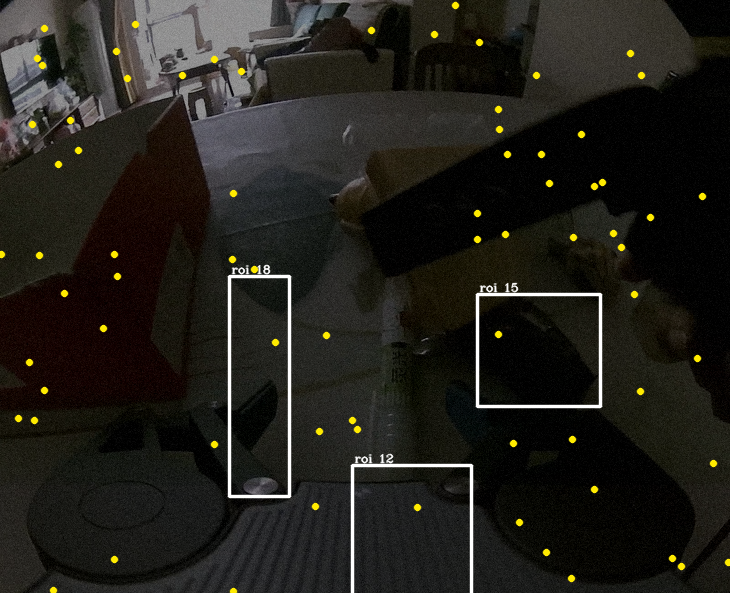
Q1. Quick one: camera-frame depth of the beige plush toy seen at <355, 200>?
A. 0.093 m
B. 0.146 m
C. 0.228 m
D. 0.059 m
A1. C

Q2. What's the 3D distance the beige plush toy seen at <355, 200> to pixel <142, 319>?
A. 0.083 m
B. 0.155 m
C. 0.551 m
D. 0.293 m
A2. B

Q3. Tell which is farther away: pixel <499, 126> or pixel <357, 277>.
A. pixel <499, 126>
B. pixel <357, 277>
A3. A

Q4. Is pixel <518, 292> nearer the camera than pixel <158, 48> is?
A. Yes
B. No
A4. A

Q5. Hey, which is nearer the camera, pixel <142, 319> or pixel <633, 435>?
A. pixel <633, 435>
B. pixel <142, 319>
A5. B

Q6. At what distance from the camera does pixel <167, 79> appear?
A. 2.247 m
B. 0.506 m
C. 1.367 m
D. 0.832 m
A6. A

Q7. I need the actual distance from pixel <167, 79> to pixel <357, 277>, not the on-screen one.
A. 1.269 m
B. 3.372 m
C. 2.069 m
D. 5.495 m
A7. B

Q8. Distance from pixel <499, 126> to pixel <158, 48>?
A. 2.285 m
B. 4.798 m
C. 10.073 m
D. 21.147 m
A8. B

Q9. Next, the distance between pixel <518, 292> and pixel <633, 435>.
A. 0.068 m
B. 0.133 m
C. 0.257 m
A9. B

